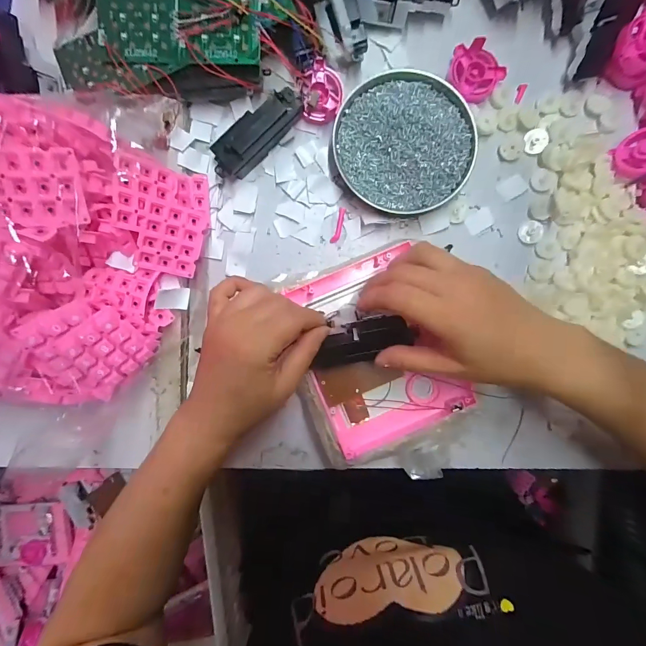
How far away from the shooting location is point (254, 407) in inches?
10.03

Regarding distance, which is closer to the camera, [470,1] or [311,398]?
[311,398]

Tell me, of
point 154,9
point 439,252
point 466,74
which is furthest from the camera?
point 466,74

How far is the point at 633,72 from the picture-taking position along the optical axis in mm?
344

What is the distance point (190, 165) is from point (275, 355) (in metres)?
0.227

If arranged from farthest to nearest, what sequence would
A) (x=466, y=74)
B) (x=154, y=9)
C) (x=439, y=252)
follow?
(x=466, y=74)
(x=154, y=9)
(x=439, y=252)

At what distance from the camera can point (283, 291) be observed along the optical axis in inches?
12.79

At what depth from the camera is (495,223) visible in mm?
364

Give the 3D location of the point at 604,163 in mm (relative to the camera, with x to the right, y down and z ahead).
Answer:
(285, -162, 356)

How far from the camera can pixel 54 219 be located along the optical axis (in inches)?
10.01

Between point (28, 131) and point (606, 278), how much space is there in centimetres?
50.3

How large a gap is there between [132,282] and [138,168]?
0.093 metres

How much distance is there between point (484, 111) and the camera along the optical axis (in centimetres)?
35.9

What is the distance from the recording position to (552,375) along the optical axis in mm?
231

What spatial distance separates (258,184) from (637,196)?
37.9 cm

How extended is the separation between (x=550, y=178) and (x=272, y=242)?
0.291m

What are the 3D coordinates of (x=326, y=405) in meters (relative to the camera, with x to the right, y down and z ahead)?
(0.003, 0.076, 0.322)

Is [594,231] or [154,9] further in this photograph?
[594,231]

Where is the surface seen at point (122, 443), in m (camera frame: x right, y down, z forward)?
(-0.197, 0.118, 0.344)

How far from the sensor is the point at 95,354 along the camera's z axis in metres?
0.273

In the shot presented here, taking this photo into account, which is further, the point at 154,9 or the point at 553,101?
the point at 553,101

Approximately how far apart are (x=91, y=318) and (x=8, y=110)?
149mm

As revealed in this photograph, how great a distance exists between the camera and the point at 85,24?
0.320 metres
